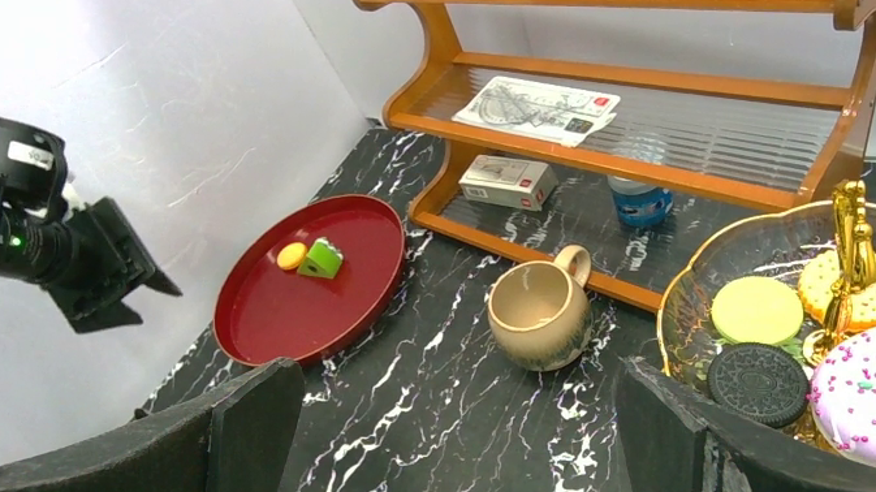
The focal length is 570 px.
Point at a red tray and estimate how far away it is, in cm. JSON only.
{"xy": [293, 316], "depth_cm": 77.7}
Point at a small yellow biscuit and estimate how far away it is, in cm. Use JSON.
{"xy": [756, 314], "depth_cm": 29.4}
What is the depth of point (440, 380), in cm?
63.0
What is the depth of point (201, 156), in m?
0.820
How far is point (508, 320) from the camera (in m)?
0.571
